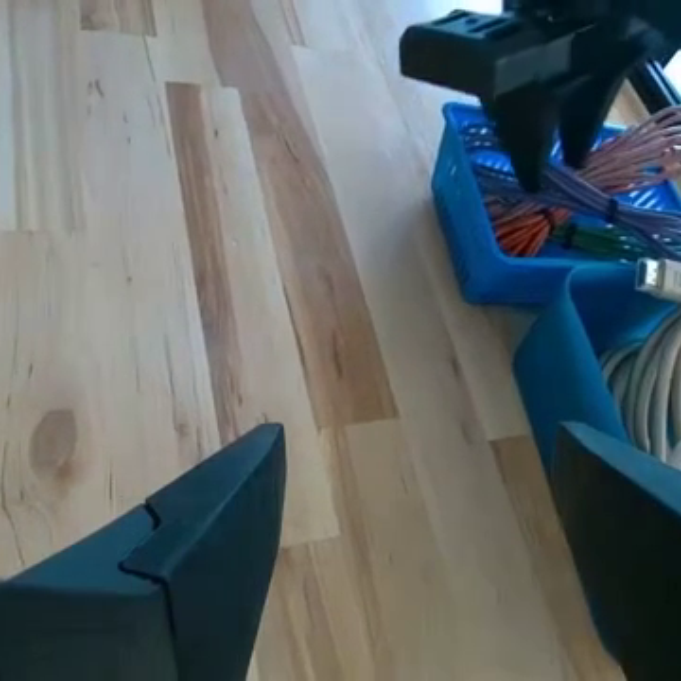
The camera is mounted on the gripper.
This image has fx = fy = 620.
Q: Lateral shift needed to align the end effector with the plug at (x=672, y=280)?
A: right by 13.8 centimeters
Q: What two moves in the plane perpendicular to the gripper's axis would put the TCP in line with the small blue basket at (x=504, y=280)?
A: right by 5.9 centimeters, down by 3.1 centimeters
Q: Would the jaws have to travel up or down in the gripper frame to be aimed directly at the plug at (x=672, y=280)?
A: down
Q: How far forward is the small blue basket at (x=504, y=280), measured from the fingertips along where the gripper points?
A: ~22.2 centimeters
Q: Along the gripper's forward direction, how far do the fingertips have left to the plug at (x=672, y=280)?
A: ~19.9 centimeters
